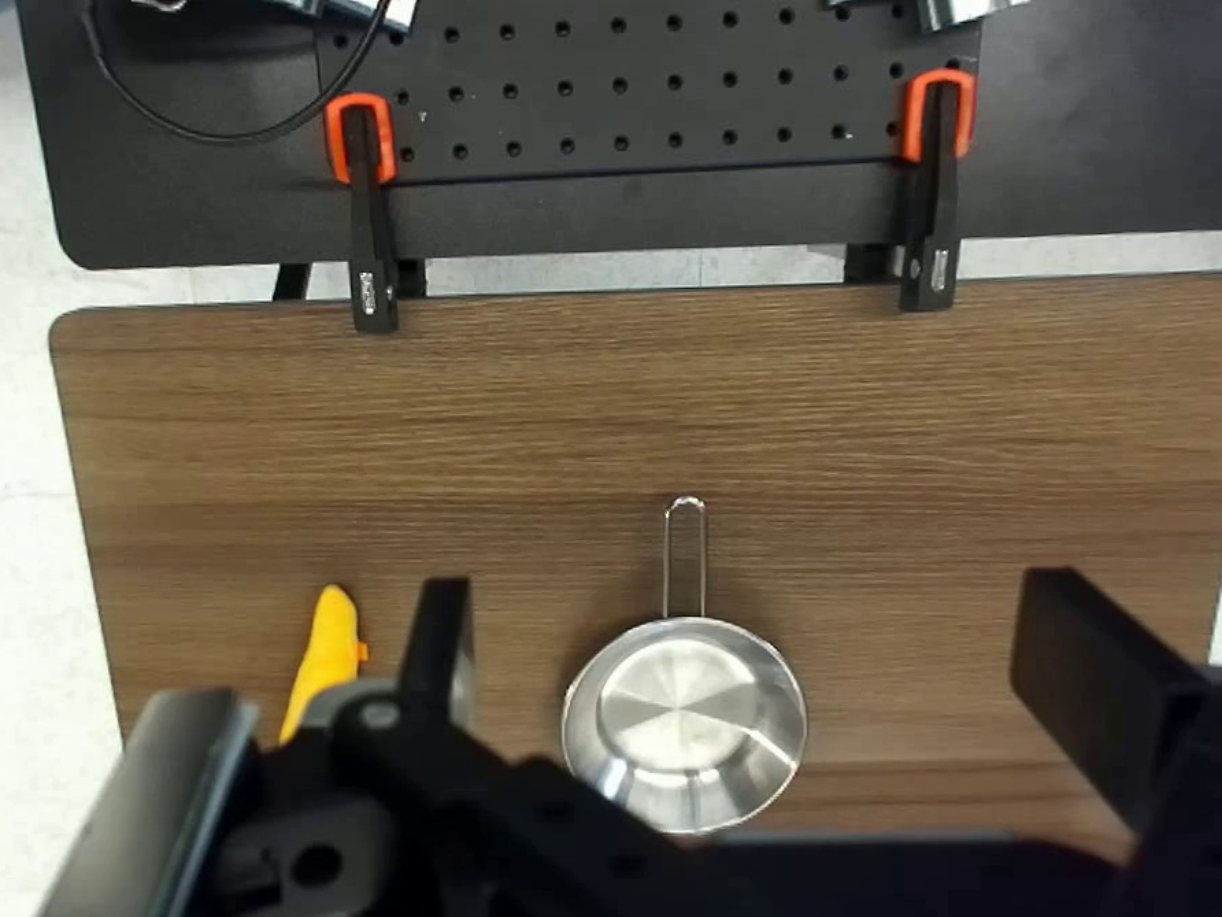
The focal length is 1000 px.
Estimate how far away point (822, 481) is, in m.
0.54
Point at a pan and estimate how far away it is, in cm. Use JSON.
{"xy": [682, 716], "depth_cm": 57.2}
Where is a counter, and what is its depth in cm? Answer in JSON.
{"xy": [865, 440], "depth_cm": 53.0}
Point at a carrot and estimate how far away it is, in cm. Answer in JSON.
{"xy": [325, 659], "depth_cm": 52.3}
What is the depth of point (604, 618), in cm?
56.6
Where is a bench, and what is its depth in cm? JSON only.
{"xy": [656, 214], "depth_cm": 49.2}
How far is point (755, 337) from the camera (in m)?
0.51
